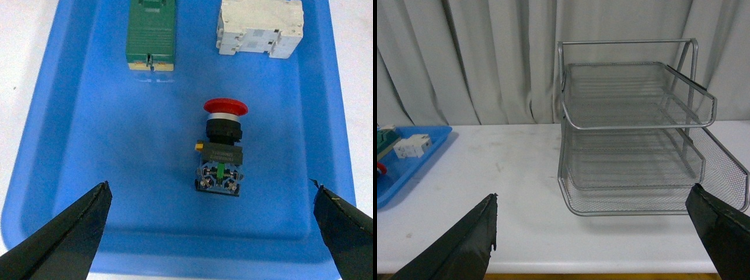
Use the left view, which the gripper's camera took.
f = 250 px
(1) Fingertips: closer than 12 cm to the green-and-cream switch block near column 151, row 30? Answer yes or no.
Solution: No
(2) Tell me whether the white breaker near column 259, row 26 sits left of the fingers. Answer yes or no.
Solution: No
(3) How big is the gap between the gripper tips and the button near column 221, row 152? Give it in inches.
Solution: Roughly 4 in
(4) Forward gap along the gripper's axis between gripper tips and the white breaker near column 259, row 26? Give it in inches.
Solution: Roughly 7 in
